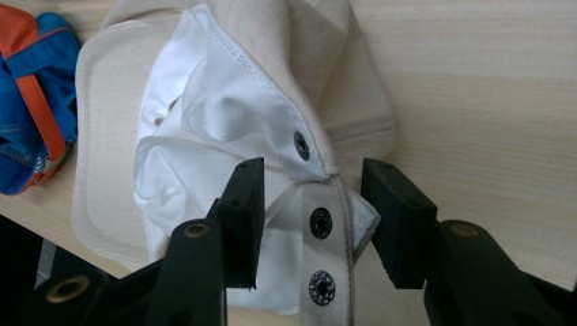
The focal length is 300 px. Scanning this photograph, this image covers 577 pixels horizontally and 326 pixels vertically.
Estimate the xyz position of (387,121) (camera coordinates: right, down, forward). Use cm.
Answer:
(4.7, -2.0, 14.0)

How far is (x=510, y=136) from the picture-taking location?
13.4cm

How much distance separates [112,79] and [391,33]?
0.24 m

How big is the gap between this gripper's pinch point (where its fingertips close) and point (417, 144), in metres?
0.07

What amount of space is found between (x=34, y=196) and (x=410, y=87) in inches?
15.88

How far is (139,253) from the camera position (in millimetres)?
252

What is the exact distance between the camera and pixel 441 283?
0.211ft

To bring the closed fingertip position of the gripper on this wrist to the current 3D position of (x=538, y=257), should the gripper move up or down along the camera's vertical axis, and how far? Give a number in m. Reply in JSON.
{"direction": "down", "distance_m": 0.033}

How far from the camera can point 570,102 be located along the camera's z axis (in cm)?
12.5

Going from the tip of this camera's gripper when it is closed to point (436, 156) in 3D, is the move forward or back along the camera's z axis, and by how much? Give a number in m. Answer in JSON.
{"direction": "forward", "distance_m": 0.036}

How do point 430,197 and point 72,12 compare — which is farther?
point 72,12

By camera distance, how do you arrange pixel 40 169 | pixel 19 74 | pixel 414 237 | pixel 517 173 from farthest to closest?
pixel 40 169 > pixel 19 74 > pixel 517 173 > pixel 414 237

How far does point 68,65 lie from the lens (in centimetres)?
26.2

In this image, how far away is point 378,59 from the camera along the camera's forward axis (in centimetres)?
16.0

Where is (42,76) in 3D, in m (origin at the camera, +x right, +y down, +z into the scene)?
(-0.220, -0.079, 0.264)

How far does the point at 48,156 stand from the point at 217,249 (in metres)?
0.31

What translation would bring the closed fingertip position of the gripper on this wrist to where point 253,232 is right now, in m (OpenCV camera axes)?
(-0.018, 0.010, -0.034)

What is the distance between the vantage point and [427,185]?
0.15 meters

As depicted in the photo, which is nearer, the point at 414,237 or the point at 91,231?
the point at 414,237

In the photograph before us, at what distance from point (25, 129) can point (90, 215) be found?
111 millimetres

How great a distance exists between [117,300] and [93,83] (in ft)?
0.93

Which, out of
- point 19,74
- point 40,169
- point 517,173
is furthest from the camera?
point 40,169

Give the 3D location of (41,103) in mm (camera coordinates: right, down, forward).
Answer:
(-217, -53, 258)

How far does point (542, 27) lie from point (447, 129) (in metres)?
0.06

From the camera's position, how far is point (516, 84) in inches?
5.25

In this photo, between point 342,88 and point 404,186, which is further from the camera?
point 342,88

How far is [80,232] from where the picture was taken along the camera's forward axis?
27.4 centimetres
